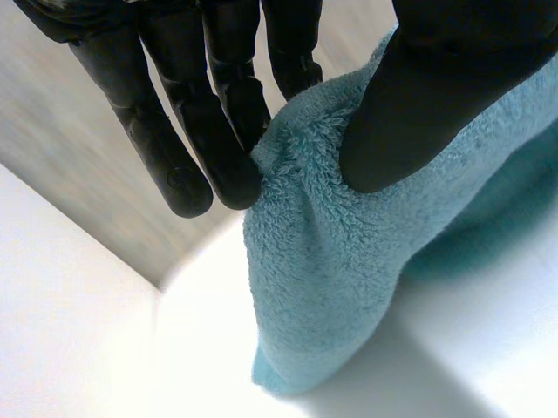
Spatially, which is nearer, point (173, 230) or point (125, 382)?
point (125, 382)

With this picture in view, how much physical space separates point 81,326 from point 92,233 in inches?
9.80

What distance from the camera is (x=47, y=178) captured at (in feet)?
1.987

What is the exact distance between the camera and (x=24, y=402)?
0.324 m

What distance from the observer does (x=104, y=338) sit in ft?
1.544

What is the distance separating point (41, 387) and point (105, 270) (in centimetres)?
26.9

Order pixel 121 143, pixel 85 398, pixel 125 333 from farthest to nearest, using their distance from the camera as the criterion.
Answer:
pixel 121 143 → pixel 125 333 → pixel 85 398

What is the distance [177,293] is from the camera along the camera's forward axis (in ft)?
2.112

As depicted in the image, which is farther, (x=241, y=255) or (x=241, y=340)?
(x=241, y=255)

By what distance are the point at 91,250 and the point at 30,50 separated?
34.0cm

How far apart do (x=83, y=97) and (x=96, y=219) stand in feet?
0.732

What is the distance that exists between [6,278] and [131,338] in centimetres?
18.7

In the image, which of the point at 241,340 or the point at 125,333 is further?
the point at 125,333

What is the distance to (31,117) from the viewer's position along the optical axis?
57.1cm

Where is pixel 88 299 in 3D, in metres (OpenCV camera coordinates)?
(-0.283, 0.129, 0.503)

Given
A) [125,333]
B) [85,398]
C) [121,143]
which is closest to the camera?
[85,398]

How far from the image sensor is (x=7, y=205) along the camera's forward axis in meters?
0.507

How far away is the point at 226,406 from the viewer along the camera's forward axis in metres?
0.355

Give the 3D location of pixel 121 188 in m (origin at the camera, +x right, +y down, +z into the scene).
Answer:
(-0.299, -0.044, 0.644)

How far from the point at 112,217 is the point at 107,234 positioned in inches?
1.47

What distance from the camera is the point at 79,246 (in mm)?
584

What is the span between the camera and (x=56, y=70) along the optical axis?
1.837 feet

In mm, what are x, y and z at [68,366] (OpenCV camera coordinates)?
(-243, 178, 390)
